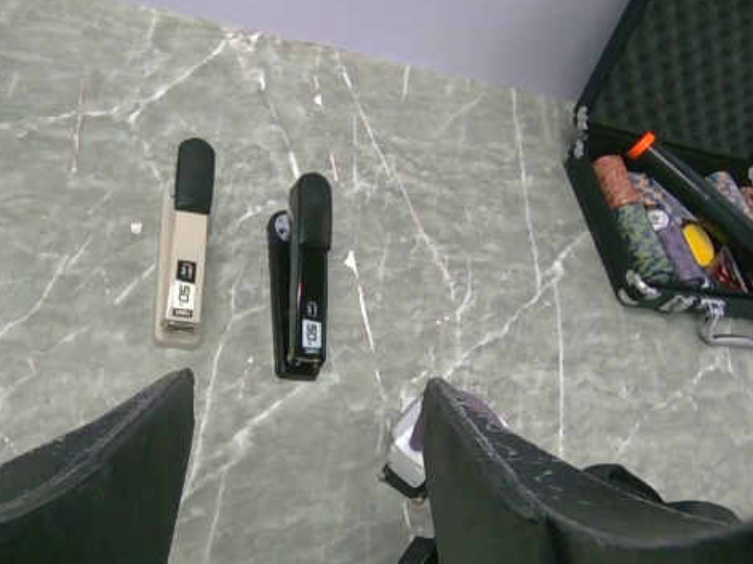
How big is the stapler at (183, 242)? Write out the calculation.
Physical size ≈ 15.2 cm
Opposite edges: (175, 346), (192, 139)
Apparent size = sqrt((192 - 175)^2 + (346 - 139)^2) = 208 px
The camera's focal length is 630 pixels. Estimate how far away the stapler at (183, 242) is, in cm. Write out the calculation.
Distance from the camera = focal length * physical size / apparent size = 630 * 15.2 / 208 = 46.0 cm
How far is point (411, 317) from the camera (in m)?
0.528
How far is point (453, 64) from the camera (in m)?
0.732
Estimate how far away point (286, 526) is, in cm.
40.2
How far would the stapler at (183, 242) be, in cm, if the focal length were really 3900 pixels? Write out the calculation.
Distance from the camera = focal length * physical size / apparent size = 3900 * 15.2 / 208 = 285.0 cm
